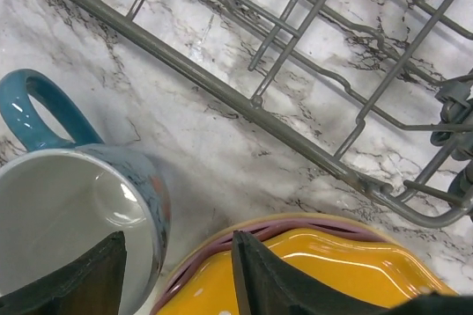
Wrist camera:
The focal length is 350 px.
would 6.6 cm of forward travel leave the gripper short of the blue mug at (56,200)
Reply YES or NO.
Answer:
NO
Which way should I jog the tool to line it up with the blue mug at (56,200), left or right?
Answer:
I'm going with left.
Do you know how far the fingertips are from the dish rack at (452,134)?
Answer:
5.5 in in a straight line.
